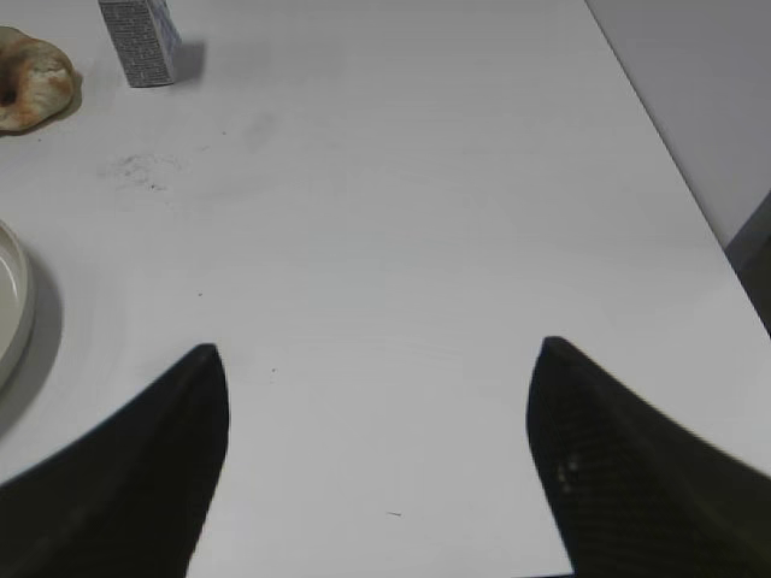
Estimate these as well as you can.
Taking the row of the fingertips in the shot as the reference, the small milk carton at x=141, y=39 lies above it.
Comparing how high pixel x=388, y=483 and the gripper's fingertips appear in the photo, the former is lower.
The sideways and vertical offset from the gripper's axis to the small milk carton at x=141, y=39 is 18.1 centimeters left and 4.3 centimeters up.
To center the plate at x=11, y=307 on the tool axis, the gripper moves 22.3 centimeters left and 10.0 centimeters down.
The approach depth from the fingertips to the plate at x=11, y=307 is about 22.8 centimeters.
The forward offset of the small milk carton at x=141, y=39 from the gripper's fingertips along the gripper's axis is 40.6 centimeters.
